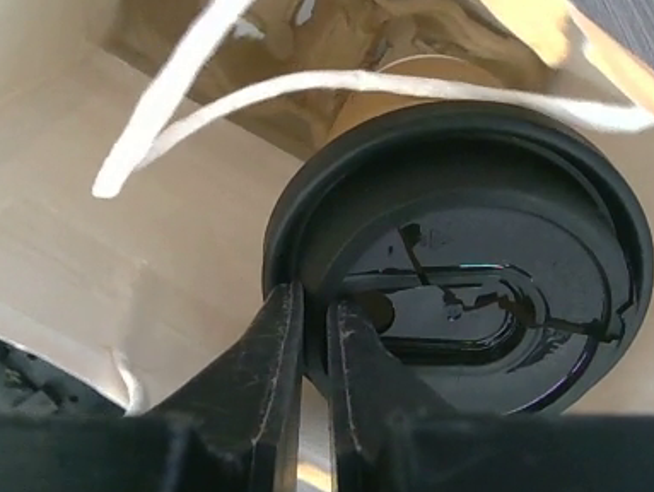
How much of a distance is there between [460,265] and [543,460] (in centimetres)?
11.4

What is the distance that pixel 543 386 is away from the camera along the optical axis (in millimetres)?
158

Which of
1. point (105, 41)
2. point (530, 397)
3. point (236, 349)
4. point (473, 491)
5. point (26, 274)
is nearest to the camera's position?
point (473, 491)

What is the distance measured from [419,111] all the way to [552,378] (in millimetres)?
70

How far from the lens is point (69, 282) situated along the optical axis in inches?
7.43

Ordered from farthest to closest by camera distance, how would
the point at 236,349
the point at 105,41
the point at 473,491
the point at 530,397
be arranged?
1. the point at 105,41
2. the point at 530,397
3. the point at 236,349
4. the point at 473,491

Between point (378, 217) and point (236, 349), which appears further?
point (378, 217)

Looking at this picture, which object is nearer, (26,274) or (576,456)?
(576,456)

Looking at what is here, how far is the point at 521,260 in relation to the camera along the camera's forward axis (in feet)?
0.475

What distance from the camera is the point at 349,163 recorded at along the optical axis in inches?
5.62

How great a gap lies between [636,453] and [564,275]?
0.390 feet

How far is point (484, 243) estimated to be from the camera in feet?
0.468

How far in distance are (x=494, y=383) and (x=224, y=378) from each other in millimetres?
89

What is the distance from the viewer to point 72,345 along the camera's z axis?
0.171 m

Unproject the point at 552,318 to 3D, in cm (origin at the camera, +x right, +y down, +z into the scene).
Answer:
(5.1, 1.6, 15.2)

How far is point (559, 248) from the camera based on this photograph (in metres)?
0.143

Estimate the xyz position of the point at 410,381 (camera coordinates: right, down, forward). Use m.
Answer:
(0.011, 0.018, 0.088)

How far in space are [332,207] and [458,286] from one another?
3.3 centimetres

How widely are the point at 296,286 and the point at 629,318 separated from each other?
7.7 cm

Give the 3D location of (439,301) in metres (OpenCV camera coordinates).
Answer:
(0.025, 0.012, 0.150)

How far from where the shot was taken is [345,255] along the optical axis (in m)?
0.142

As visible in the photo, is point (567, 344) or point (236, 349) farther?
point (567, 344)

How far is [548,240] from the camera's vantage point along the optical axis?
0.466ft
